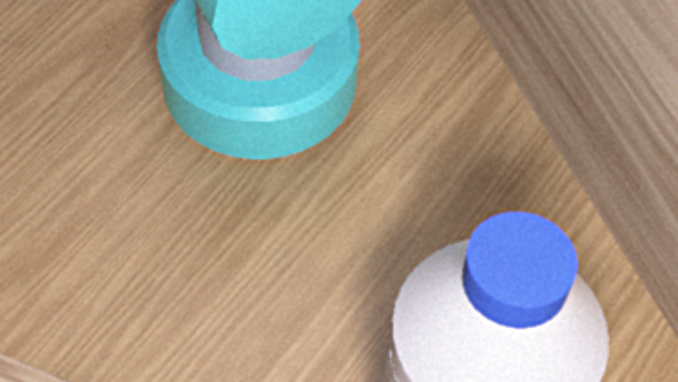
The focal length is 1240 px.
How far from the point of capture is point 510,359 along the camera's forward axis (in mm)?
353

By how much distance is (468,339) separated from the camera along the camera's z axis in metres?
0.355

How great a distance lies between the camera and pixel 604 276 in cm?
50.5

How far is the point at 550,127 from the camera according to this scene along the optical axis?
538 mm

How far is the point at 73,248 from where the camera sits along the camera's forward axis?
0.503m

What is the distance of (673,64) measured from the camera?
427 mm

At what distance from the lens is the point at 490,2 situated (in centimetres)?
55.5

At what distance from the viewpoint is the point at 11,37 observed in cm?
56.3
